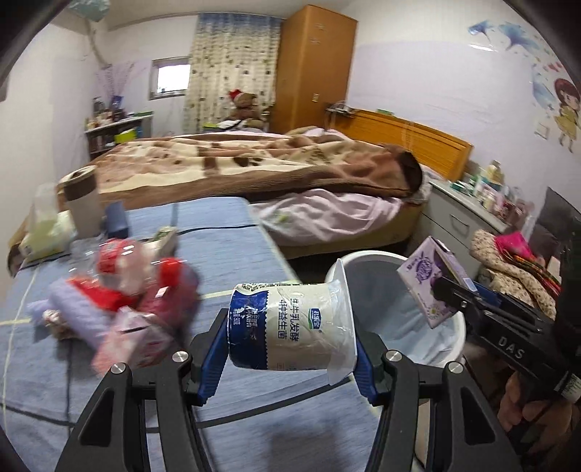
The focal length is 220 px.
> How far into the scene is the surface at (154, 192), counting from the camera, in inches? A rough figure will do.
Around 23 in.
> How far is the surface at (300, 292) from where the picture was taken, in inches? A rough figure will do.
Around 4 in.
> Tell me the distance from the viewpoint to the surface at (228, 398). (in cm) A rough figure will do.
Around 17 cm.
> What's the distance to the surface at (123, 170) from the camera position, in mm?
Around 742 mm.
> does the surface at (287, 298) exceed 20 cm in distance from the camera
No.
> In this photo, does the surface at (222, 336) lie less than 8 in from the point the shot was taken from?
Yes.
